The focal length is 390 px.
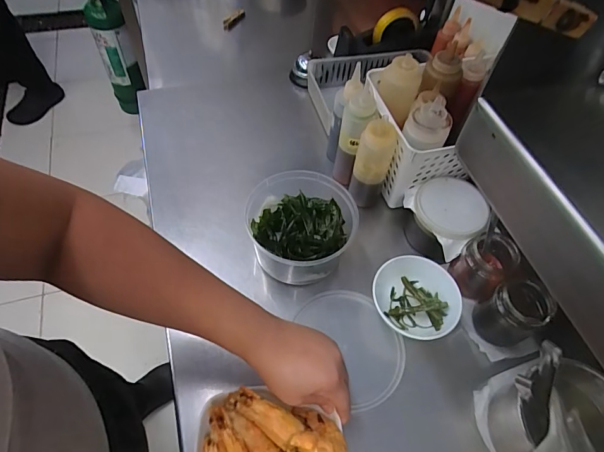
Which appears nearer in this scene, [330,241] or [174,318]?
[174,318]

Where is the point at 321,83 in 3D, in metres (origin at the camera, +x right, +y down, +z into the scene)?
(0.039, -0.283, 0.768)

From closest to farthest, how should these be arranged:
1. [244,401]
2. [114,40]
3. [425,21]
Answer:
[244,401] → [425,21] → [114,40]

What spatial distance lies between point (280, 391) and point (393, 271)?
0.774 feet

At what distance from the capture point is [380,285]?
52.6cm

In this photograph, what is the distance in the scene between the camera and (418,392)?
1.749 ft

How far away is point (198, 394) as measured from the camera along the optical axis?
1.593 feet

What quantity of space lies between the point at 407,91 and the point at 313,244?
0.878ft

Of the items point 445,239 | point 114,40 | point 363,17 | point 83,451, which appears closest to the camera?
point 83,451

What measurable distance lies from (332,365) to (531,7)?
1.035 ft

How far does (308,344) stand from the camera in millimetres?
384

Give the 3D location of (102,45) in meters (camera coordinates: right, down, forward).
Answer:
(-0.733, -0.663, 1.424)

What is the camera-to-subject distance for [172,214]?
0.62 m

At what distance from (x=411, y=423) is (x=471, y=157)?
0.46m

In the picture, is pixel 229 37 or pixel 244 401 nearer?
pixel 244 401

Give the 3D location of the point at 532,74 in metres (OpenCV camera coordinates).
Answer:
(0.103, -0.068, 0.173)

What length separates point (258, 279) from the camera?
0.55 metres

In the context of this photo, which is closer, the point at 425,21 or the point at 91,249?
the point at 91,249

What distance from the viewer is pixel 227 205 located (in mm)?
601

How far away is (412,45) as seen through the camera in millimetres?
739

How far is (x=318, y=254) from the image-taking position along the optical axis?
0.49m

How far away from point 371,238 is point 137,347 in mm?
995

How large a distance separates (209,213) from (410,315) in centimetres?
33.1
